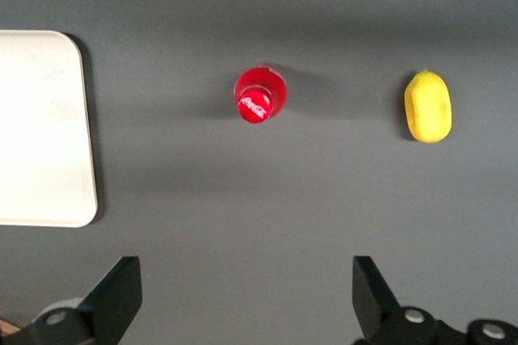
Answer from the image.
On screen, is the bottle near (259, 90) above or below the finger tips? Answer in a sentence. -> In the 2D image, the bottle near (259, 90) is above the finger tips.
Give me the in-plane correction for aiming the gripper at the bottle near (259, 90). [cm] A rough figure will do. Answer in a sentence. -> The horizontal and vertical correction to target the bottle near (259, 90) is 0 centimeters right and 8 centimeters up.
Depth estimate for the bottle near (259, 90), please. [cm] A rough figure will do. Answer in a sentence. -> From the viewpoint of this photo, the bottle near (259, 90) is 28 centimeters away.
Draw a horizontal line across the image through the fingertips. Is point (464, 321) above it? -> No.
